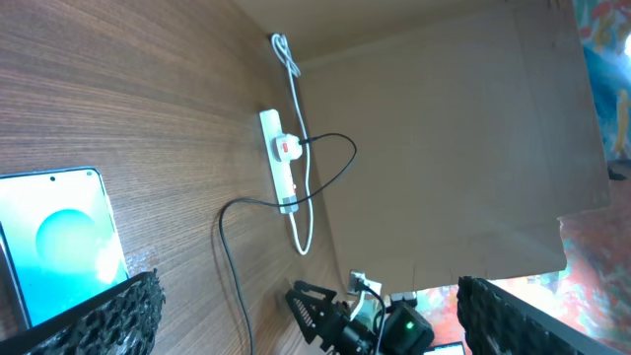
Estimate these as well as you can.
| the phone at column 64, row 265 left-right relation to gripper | left |
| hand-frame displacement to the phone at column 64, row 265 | 6.3 inches to the left, then 2.6 inches down, then 3.4 inches forward |
